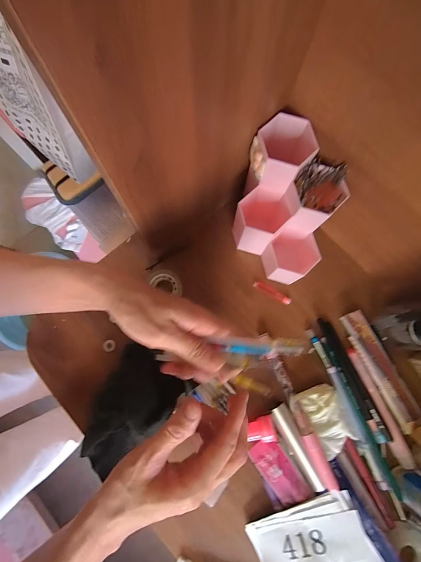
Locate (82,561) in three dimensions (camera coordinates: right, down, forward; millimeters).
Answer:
(-99, 216, 206)

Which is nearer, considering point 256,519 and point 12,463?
point 256,519

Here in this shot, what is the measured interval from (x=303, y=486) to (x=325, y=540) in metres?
0.05

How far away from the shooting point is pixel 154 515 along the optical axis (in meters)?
0.20

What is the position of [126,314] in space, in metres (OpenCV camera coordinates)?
(-0.068, 0.027, 0.217)

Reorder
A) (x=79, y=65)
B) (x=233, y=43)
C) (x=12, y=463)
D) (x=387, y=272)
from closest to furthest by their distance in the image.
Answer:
(x=79, y=65), (x=233, y=43), (x=387, y=272), (x=12, y=463)

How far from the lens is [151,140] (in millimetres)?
175

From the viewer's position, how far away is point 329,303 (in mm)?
350

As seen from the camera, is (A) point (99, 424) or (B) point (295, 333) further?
(B) point (295, 333)

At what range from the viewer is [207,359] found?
8.85 inches

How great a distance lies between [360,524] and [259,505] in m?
0.10

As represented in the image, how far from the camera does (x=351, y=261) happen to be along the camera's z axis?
0.37 meters

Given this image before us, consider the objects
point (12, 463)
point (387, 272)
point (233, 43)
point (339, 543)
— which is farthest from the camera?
point (12, 463)

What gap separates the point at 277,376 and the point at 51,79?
1.041 ft

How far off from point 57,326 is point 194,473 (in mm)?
243

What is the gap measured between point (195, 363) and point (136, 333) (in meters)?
0.06

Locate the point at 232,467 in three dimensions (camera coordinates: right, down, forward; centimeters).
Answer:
(1.8, 15.6, 22.3)

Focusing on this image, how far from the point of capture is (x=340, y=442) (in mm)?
297

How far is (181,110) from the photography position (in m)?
0.18

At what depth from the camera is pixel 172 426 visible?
207 millimetres

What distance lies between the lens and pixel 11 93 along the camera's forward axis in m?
0.22

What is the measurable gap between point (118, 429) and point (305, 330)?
252 millimetres

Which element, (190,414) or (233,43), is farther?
(190,414)
